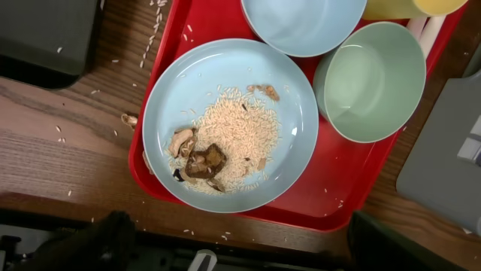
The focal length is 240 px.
(1) Suppose someone pokes the yellow cup so it slides right in the picture; does it go toward the centre or away from the centre of the frame?
A. toward the centre
B. away from the centre
Solution: B. away from the centre
(2) If the photo were mistakenly rotated 180 degrees and then flipped left-to-right, which side of centre would the yellow cup be on, right or left?
A. left
B. right
Solution: B. right
(3) Would panning the wrist camera slightly right bring the red tray at column 346, row 162 nearer the image centre?
A. no
B. yes
Solution: B. yes
